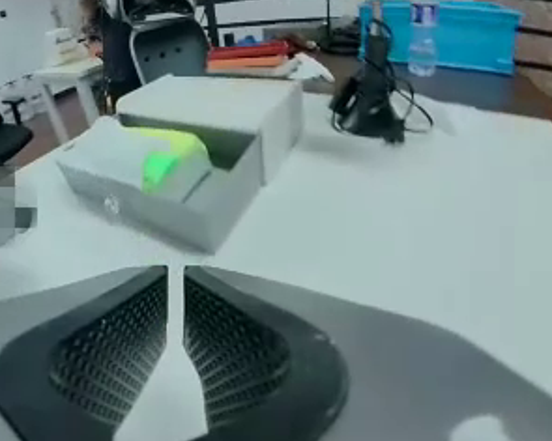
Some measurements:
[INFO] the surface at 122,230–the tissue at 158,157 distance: 9.2 centimetres
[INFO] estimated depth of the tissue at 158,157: 24.4 centimetres
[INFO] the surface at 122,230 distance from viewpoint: 27.2 centimetres
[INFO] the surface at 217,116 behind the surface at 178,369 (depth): 11.7 centimetres
